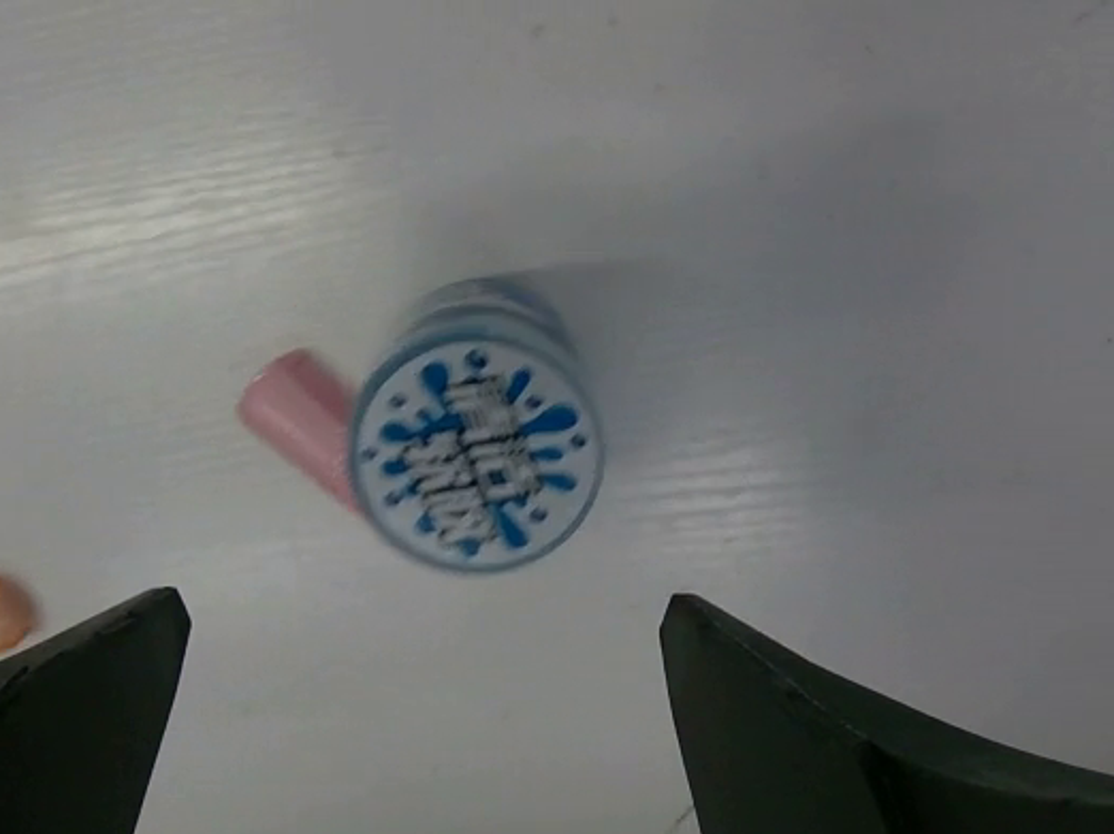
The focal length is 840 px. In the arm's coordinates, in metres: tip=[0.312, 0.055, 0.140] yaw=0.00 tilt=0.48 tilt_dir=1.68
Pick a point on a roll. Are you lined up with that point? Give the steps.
Roll: at (479, 448)
Going straight down, the gripper lands at: (444, 486)
Error right in the picture ~ 0.008 m
Error up in the picture ~ 0.010 m
Picture right, in the arm's axes = (cos(yaw), sin(yaw)) = (cos(0.00), sin(0.00)) = (1.000, 0.000)
Picture up, in the arm's axes = (-sin(yaw), cos(yaw)) = (0.000, 1.000)
Move = error right * picture right + error up * picture up = 0.008 * (1.000, 0.000) + 0.010 * (0.000, 1.000) = (0.008, 0.010) m
New position = tip + move = (0.312, 0.055) + (0.008, 0.010) = (0.320, 0.065) m
Length of the move = sqrt(0.008**2 + 0.010**2) = 0.013 m
Lined up (within 0.02 m)? 0.013 < 0.02, so yes
